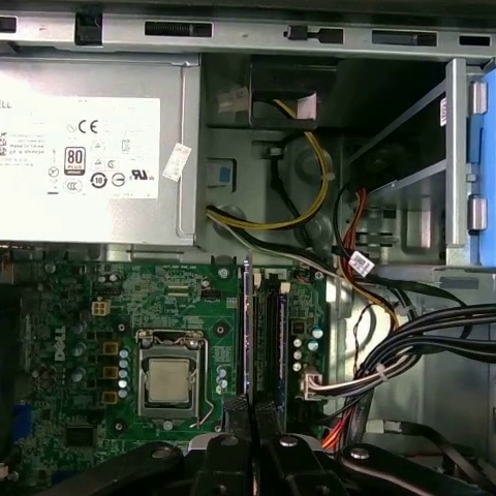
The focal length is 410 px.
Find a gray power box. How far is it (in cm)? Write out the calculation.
Position in the image: (44, 149)
Edges: (46, 241), (50, 57)
Size in the image = √((50 - 46)² + (241 - 57)²) = 184 px
True size ≈ 7.7 cm
Depth = focal length × true size / size in the image = 410 × 7.7 / 184 = 17.2 cm
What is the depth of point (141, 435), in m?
0.307
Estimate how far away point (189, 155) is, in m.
0.172
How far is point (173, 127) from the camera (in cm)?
17.2
